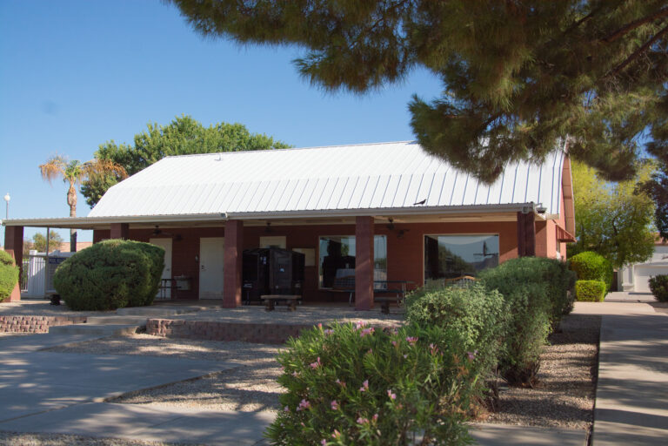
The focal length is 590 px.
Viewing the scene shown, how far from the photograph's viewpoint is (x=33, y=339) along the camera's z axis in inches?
455

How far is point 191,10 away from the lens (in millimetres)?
6637

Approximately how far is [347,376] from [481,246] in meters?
15.9

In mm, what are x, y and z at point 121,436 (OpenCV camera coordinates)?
(-1844, 1851, 5078)

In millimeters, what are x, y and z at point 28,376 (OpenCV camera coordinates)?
(-4076, 2047, 7809)

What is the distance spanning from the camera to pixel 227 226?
17.0 meters

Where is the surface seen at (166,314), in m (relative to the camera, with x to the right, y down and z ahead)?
(-4.27, 2.32, 14.92)

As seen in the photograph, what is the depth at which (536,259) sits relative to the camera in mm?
10914

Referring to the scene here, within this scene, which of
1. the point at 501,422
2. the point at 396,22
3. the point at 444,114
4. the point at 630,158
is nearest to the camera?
the point at 501,422

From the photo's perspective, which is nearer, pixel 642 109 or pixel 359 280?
pixel 642 109

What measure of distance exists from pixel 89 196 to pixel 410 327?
143ft

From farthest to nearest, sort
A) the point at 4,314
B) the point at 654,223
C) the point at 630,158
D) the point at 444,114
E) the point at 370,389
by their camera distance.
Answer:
1. the point at 654,223
2. the point at 4,314
3. the point at 630,158
4. the point at 444,114
5. the point at 370,389

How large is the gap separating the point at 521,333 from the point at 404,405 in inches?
162

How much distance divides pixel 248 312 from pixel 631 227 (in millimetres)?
22552

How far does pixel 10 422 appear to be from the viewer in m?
5.57

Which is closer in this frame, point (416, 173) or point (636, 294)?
point (416, 173)

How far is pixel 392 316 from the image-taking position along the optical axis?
13.5m

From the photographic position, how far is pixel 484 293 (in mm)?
6281

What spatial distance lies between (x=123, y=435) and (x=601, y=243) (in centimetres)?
2978

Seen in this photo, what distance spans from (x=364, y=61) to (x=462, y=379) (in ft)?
15.0

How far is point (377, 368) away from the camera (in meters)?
3.36

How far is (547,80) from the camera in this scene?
7676 mm

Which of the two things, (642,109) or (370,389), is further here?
(642,109)
